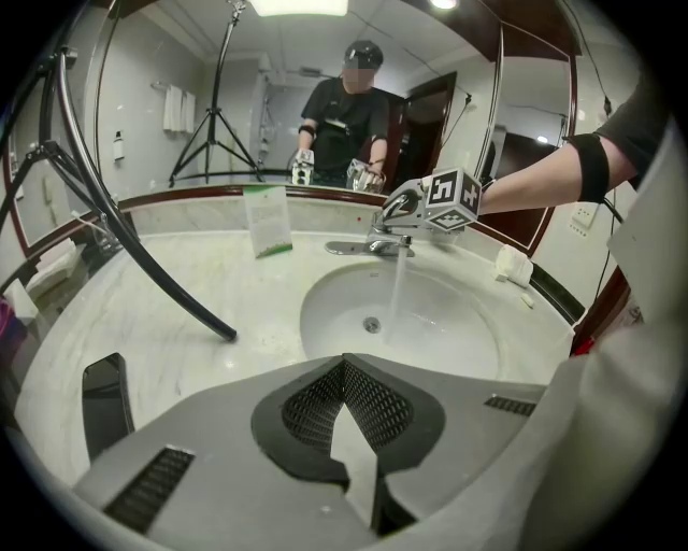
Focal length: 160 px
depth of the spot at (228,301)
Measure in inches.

8.7 in

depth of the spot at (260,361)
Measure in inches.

6.4 in

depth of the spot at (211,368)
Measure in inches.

5.4 in

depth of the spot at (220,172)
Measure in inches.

50.1 in

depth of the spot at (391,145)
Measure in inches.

56.1 in

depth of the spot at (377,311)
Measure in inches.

18.7 in

